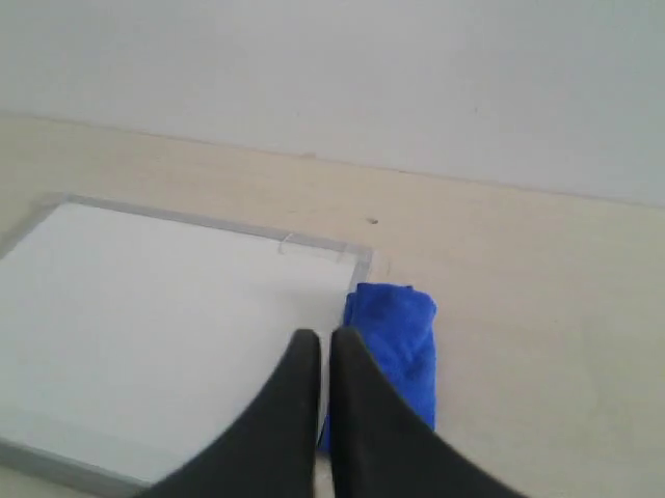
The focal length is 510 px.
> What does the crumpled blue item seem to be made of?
Fabric
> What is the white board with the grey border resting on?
The white board is lying on a light wooden-looking surface.
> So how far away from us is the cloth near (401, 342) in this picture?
~43.2 centimeters
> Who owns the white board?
I can't tell from the photo who owns the white board.
